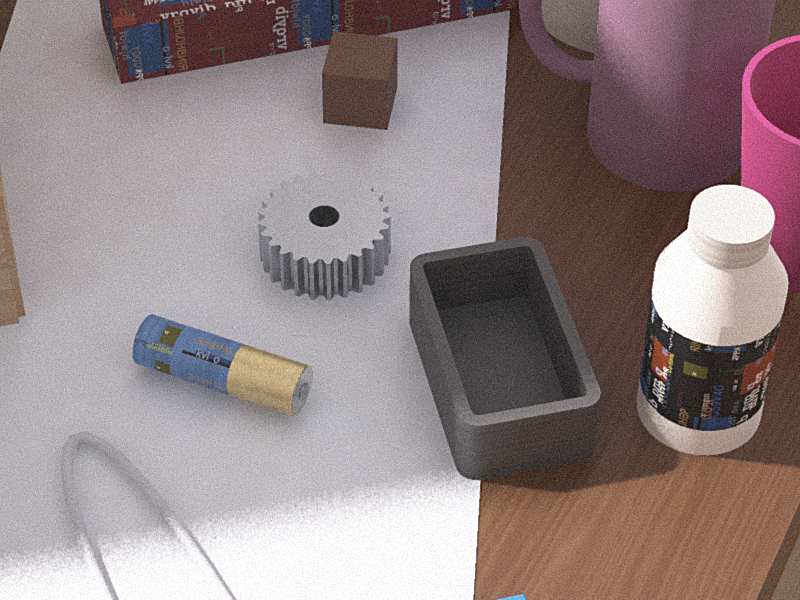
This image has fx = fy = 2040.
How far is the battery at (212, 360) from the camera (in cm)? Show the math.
Real span ≈ 7.3 cm
Endpoints: (136, 335), (308, 393)
Span in the image = √((308 − 136)² + (393 − 335)²) = 182 px
Distance from the camera = focal length × real span ÷ span in the image = 2040 × 7.3 ÷ 182 = 81.8 cm
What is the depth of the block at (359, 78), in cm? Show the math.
Real span ≈ 4.1 cm
Endpoints: (354, 126), (364, 35)
Span in the image = √((364 − 354)² + (126 − 35)²) = 92 px
Distance from the camera = focal length × real span ÷ span in the image = 2040 × 4.1 ÷ 92 = 90.9 cm
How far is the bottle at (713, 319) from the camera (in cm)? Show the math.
Real span ≈ 4.9 cm
Endpoints: (649, 309), (779, 330)
Span in the image = √((779 − 649)² + (330 − 309)²) = 132 px
Distance from the camera = focal length × real span ÷ span in the image = 2040 × 4.9 ÷ 132 = 75.7 cm
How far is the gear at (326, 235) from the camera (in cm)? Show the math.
Real span ≈ 5.4 cm
Endpoints: (259, 235), (390, 235)
Span in the image = 390 − 259 = 131 px
Distance from the camera = focal length × real span ÷ span in the image = 2040 × 5.4 ÷ 131 = 84.1 cm
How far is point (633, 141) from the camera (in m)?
0.880
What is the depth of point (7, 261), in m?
0.816
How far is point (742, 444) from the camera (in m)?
0.797
